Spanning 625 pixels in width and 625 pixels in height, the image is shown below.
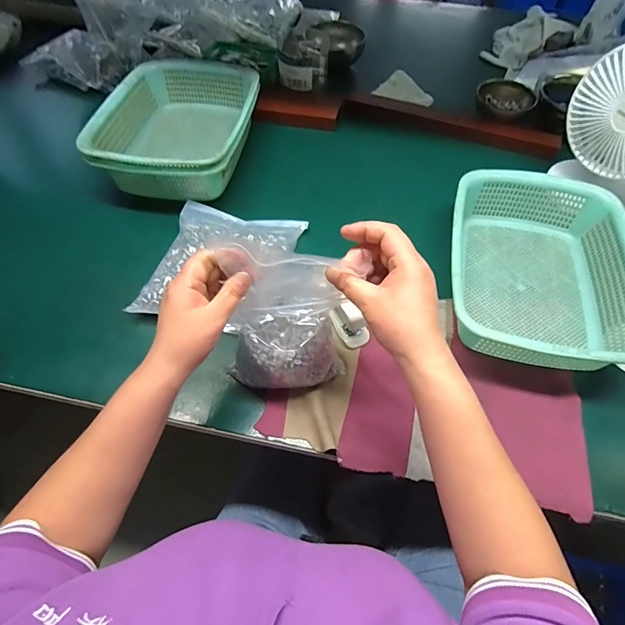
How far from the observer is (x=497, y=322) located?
0.507 meters

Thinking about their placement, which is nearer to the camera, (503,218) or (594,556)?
(503,218)

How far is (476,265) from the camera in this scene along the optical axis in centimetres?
55.6

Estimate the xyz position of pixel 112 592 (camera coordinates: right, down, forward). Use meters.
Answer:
(-0.130, 0.183, 0.248)

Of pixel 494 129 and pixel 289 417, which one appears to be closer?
pixel 289 417

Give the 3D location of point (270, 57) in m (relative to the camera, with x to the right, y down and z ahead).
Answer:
(-0.082, -0.499, 0.789)

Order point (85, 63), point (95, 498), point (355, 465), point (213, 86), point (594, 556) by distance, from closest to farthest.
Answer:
point (95, 498) → point (355, 465) → point (213, 86) → point (85, 63) → point (594, 556)

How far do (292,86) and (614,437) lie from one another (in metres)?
0.770

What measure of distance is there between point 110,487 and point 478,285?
49.3cm

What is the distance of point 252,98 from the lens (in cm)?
65.6

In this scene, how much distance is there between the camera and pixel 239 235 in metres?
0.563

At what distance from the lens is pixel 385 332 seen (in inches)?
12.22

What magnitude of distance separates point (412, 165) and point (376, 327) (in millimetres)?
609

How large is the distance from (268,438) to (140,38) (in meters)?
0.840

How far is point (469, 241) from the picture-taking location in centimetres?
58.2

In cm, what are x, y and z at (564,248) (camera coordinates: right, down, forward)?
(37.1, -9.4, 57.3)

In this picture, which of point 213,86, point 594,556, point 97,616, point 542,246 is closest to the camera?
point 97,616

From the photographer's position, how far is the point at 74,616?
22.3 cm

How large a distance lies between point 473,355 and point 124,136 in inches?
24.98

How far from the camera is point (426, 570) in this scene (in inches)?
20.10

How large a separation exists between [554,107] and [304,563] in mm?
818

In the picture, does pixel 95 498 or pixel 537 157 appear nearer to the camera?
pixel 95 498

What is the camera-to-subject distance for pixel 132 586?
0.840 ft
